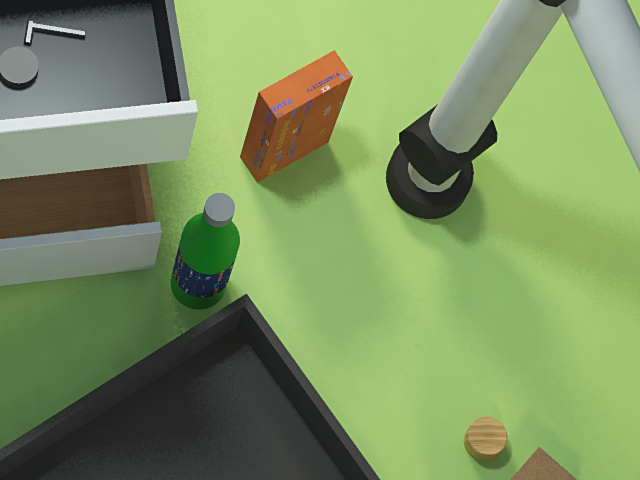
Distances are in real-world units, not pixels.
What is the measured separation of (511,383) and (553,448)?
8.3cm

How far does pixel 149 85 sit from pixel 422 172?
0.414 meters

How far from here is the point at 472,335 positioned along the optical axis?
2.666m

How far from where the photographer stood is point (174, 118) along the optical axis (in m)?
2.185

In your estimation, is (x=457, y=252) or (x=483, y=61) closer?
(x=483, y=61)

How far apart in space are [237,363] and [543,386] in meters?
0.332

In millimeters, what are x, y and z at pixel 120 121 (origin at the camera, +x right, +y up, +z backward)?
(-175, 104, -2170)

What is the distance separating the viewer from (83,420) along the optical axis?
8.369 ft

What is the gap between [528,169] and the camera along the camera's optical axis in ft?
8.996

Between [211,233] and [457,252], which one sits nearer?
[211,233]

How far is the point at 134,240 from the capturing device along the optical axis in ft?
8.330

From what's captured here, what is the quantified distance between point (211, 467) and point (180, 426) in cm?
5.4

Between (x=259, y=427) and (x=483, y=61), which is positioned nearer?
(x=483, y=61)

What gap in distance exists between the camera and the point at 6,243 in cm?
250.1

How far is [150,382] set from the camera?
259.4 cm

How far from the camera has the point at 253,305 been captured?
2563 mm

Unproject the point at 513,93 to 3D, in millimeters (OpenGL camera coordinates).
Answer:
(217, 165, -2771)
